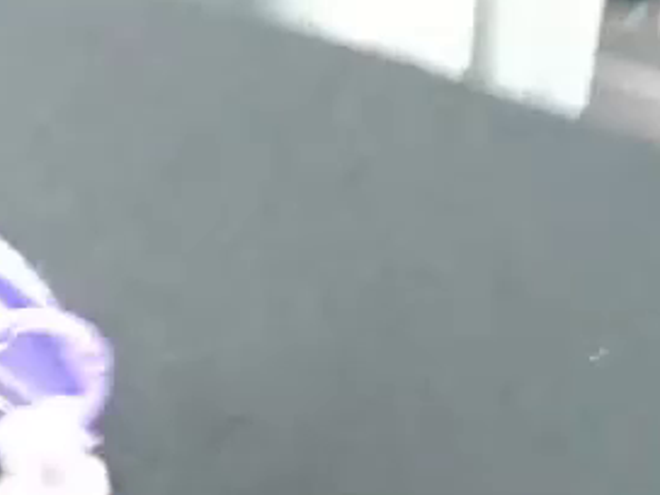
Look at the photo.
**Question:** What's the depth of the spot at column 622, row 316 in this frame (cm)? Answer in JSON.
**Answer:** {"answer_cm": 38.3}

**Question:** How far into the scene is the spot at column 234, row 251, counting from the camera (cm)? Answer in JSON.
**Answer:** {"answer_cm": 37.9}

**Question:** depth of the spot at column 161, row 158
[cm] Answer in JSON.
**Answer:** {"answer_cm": 40.0}

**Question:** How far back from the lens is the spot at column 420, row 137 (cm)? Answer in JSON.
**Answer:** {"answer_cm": 42.1}

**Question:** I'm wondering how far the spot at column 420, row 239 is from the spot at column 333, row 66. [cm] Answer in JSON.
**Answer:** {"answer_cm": 8.6}

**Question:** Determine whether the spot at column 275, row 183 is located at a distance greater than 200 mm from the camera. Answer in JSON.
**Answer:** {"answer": true}

